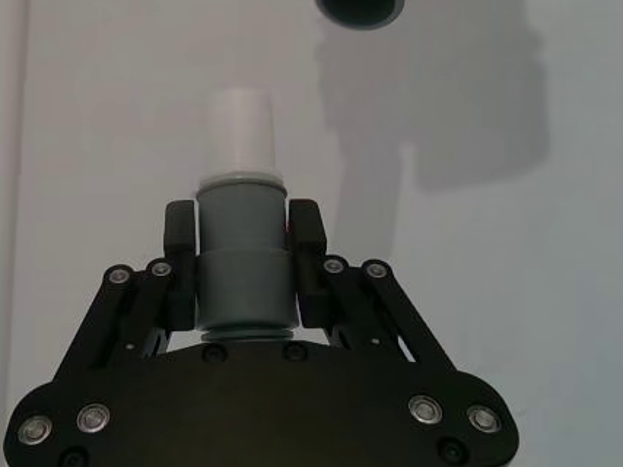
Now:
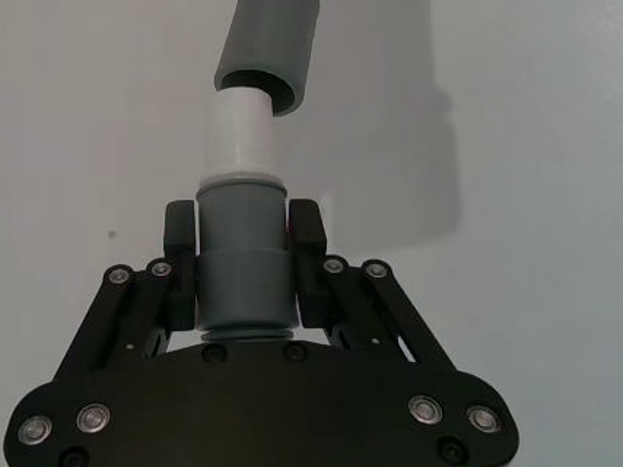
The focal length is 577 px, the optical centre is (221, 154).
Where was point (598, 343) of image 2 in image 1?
out of view
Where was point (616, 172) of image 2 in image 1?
out of view
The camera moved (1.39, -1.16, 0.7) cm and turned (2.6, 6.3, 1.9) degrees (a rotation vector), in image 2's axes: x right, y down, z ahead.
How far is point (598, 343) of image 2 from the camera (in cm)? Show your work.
Match in image 1: out of view, so can't triangulate
Depth ~ 21.3 cm
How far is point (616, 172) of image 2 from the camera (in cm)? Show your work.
Match in image 1: out of view, so can't triangulate
Depth ~ 21.6 cm
